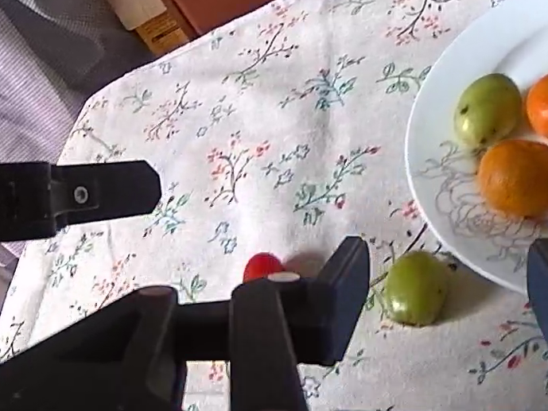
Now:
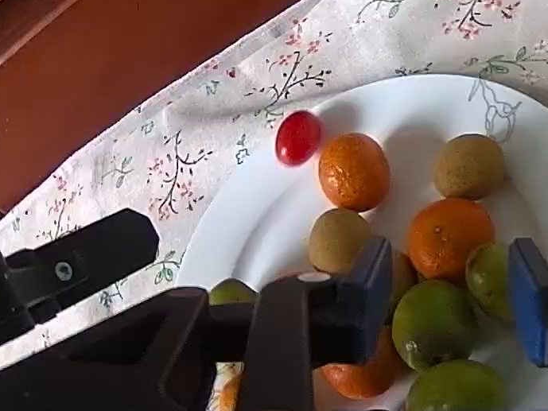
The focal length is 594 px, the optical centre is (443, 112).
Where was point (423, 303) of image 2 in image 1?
out of view
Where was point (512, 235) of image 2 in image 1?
out of view
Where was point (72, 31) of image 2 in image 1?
out of view
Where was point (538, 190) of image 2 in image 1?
out of view
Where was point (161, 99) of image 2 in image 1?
out of view
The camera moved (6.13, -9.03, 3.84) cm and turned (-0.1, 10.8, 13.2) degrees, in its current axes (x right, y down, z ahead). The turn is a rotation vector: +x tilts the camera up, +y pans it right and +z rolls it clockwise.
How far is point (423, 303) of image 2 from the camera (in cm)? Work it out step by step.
In image 1: out of view, so can't triangulate
Estimated depth ≈ 19.6 cm
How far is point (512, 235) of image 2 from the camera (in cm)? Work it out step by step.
In image 1: out of view, so can't triangulate
Estimated depth ≈ 22.5 cm
